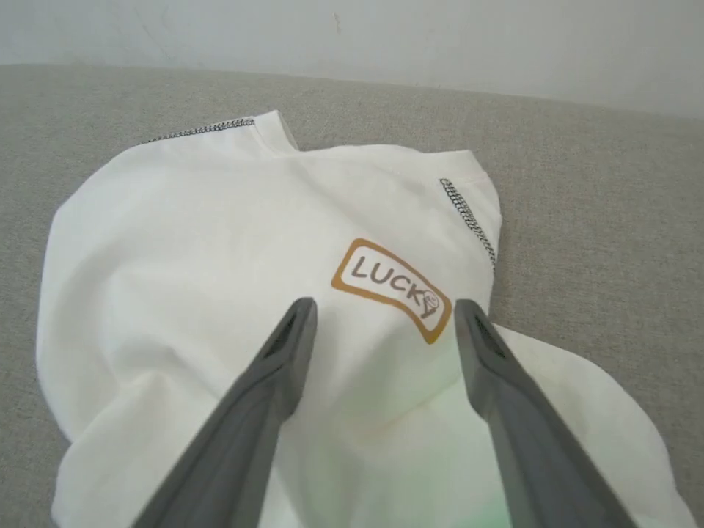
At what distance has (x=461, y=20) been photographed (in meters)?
0.370

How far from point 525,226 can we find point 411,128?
0.407 ft

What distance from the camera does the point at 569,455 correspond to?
58 mm

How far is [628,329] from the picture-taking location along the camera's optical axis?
175 millimetres

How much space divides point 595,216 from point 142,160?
0.858 ft

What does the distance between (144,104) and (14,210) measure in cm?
13.8

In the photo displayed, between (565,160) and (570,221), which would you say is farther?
(565,160)

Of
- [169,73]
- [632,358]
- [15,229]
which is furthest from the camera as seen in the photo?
[169,73]

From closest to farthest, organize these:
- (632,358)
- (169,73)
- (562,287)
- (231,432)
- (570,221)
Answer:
(231,432), (632,358), (562,287), (570,221), (169,73)

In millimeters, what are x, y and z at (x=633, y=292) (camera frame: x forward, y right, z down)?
(187, 157, 16)

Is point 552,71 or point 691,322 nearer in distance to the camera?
point 691,322

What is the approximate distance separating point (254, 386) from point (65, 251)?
0.426 ft

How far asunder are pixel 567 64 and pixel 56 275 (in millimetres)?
472

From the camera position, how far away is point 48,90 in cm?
37.7

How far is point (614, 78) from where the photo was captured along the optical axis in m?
0.366

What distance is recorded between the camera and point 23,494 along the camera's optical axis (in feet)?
0.547

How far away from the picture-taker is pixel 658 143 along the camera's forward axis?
0.262 m

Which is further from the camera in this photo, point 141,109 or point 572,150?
point 141,109

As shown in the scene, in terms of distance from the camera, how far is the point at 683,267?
0.193 m

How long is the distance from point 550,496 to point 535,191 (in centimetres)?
22.0

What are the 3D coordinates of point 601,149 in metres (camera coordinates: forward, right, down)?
(0.259, 0.191, -0.088)

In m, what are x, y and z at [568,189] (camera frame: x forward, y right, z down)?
(0.234, 0.147, -0.051)

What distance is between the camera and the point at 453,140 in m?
0.273
